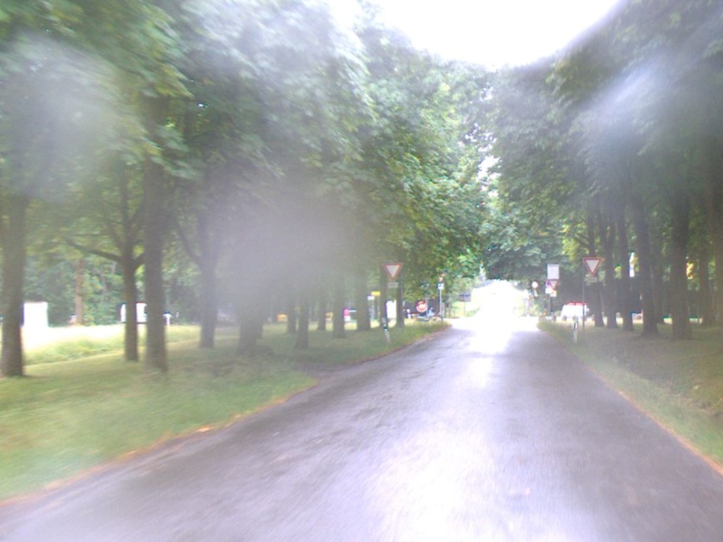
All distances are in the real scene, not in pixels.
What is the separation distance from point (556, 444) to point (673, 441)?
1.31 metres

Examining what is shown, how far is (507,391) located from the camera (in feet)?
70.9

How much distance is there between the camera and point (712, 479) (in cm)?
1065

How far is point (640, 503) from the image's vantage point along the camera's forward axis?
9475 mm

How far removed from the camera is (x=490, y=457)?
1239 cm

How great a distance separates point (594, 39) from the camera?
18.1 meters

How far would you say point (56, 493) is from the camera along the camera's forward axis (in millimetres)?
11402

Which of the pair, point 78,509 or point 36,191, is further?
point 36,191

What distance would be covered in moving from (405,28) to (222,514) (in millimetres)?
25080

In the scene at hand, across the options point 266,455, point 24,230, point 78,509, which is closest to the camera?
point 78,509

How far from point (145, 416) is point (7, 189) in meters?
15.8

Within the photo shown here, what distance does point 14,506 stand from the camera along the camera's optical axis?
10749 millimetres

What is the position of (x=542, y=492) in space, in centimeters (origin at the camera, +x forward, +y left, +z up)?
(1018, -142, -166)

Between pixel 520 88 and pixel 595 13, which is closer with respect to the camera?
pixel 595 13

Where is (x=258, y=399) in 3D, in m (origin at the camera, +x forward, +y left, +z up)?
(20.93, 1.60, -1.94)

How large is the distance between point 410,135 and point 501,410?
2223cm

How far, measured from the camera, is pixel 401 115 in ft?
109

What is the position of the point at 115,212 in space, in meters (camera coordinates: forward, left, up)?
(39.98, 7.22, 1.65)

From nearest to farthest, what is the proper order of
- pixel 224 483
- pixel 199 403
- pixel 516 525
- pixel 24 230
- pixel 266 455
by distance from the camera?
pixel 516 525 < pixel 224 483 < pixel 266 455 < pixel 199 403 < pixel 24 230

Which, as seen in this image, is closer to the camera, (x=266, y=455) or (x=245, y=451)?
(x=266, y=455)

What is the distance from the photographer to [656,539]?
8219mm

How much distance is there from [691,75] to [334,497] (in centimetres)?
2129

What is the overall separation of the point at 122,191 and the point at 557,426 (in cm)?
2946
